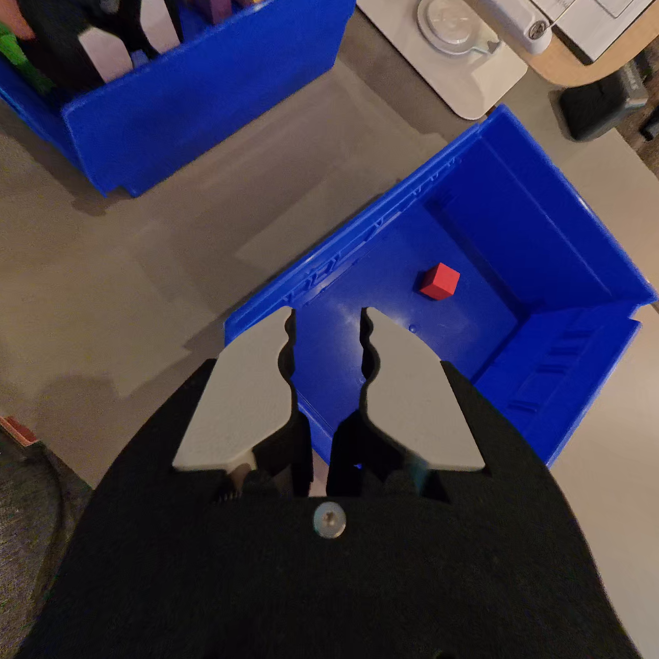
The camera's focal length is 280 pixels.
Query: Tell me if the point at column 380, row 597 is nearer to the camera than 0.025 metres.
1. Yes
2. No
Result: 2
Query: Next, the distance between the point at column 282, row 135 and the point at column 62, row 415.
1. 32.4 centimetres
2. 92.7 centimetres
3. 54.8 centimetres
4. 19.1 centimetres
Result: 1
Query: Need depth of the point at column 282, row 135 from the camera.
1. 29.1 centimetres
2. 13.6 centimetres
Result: 1
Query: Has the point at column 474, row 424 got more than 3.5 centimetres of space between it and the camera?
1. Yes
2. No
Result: 1
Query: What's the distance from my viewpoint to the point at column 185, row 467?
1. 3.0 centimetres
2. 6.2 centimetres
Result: 2
